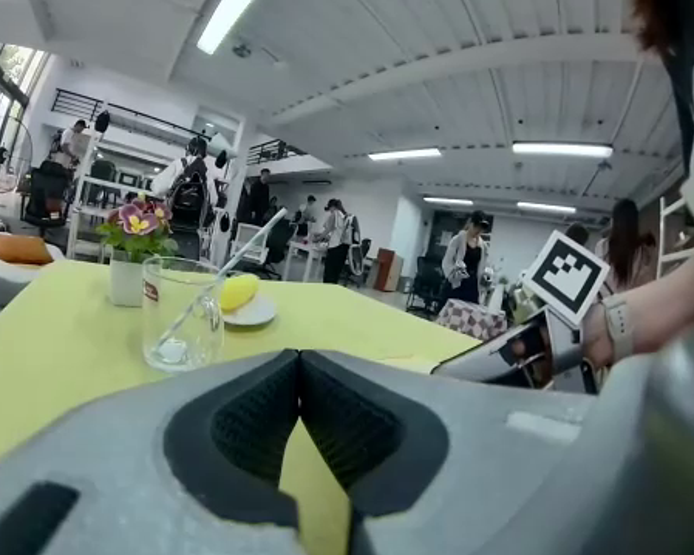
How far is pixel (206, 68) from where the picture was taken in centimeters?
197
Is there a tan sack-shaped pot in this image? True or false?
False
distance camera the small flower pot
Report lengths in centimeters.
24
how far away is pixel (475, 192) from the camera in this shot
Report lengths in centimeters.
515
